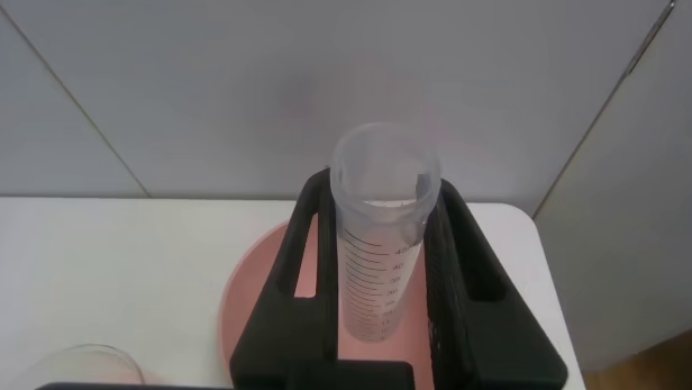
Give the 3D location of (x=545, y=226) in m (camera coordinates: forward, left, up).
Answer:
(0.384, -0.212, -0.033)

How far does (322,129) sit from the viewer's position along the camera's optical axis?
0.969 feet

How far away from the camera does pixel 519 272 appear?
31.1 cm

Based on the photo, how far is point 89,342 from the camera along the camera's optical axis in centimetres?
28.9

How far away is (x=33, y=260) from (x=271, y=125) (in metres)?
0.264

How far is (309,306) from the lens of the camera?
7.7 cm

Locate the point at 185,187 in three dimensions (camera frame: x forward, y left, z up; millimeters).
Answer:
(366, 160, 8)

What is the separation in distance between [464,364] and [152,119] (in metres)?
0.306

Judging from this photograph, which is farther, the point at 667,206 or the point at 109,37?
the point at 667,206

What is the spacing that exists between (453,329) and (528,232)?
30.0 cm

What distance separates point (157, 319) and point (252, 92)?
20.0 cm

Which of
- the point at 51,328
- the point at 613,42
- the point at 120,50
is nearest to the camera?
the point at 613,42

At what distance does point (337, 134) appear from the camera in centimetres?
29.9

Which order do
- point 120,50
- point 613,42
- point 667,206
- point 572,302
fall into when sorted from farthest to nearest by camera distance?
point 572,302 → point 667,206 → point 120,50 → point 613,42

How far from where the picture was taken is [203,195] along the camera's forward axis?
0.374 metres

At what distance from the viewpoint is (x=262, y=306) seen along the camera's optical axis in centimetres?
7.7

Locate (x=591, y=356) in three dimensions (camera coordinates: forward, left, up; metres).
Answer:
(0.794, -0.546, -0.360)

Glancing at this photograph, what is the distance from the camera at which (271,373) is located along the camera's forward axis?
0.210ft

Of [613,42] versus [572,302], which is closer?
[613,42]

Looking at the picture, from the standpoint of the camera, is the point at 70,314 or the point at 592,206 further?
the point at 592,206

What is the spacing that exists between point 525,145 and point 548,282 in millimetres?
117

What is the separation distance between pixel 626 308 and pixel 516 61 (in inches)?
21.03

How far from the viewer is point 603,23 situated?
21.5cm
